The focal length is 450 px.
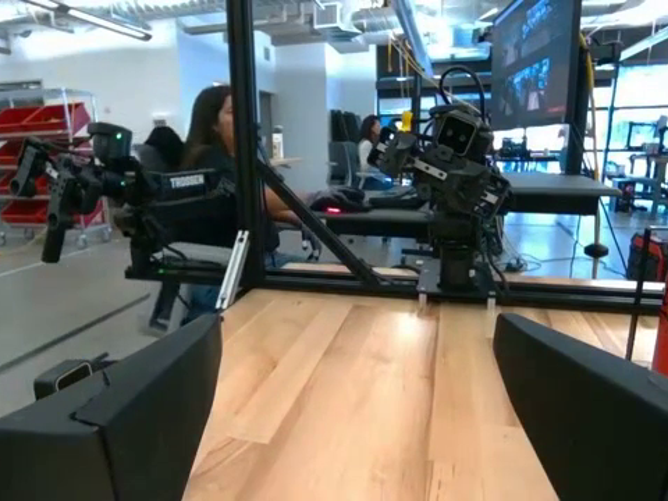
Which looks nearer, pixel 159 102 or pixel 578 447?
pixel 578 447

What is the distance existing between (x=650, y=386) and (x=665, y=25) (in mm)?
5928

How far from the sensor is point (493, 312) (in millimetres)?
708

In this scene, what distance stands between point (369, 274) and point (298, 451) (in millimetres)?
429

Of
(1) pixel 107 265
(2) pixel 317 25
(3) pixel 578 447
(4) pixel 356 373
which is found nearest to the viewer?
(3) pixel 578 447

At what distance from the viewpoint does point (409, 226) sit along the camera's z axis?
121.6 cm

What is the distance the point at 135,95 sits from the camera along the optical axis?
5.07 metres

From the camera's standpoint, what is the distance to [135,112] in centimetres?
511.0

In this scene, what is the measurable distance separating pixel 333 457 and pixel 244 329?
301 millimetres

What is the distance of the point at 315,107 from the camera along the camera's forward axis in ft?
16.56

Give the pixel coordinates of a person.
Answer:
(210,139)

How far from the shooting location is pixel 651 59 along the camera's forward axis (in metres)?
4.55

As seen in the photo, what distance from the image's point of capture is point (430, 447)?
39.5cm

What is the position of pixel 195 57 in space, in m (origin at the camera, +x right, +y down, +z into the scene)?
(-1.598, -2.223, 5.170)

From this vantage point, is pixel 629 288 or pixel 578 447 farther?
pixel 629 288

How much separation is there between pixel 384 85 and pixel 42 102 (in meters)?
3.87

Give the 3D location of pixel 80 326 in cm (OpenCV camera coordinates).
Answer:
(-159.6, 47.6, 278.4)

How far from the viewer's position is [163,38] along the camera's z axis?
4.96 m
